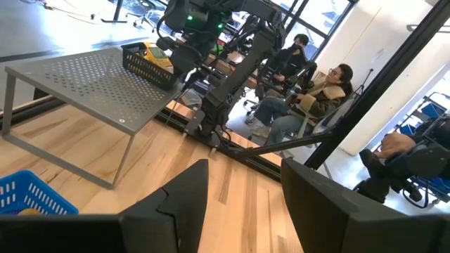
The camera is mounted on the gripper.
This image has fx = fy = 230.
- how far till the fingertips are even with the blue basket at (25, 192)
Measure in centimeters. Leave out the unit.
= 19.5
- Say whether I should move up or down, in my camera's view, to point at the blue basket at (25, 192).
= down
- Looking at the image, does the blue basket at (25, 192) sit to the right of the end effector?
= No.
